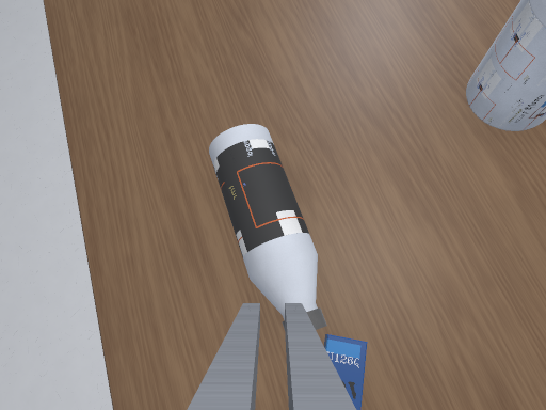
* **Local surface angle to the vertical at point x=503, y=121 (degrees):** 0
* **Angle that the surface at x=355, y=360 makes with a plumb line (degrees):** 90
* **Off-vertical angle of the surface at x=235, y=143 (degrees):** 83
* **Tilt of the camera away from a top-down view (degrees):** 20
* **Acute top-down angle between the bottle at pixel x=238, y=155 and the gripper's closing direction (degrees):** 70
